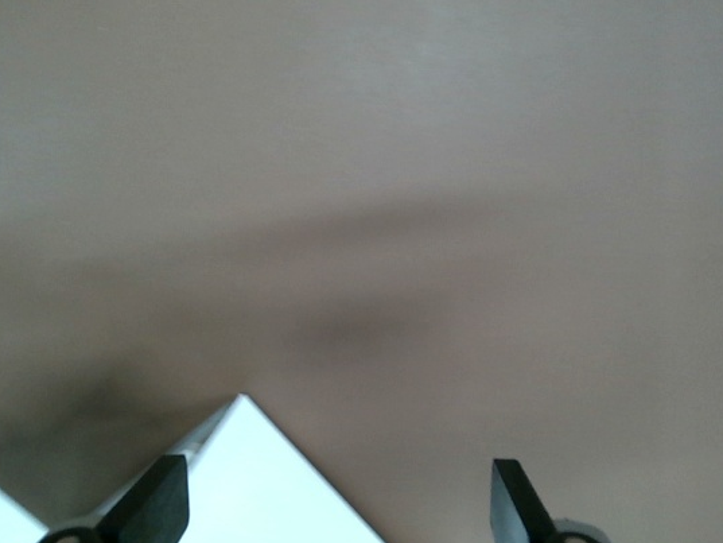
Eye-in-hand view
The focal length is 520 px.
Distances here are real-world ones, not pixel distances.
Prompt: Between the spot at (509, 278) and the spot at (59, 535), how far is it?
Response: 39.7 centimeters.

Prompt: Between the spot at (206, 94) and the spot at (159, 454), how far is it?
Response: 35.2 centimeters.

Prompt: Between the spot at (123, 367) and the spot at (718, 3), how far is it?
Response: 59.2 centimeters.

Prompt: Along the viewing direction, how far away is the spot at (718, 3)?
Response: 38.7 centimeters.

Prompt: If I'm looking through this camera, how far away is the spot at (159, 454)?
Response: 52.8 centimeters.

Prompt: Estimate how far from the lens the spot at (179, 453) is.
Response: 47.7 centimeters.

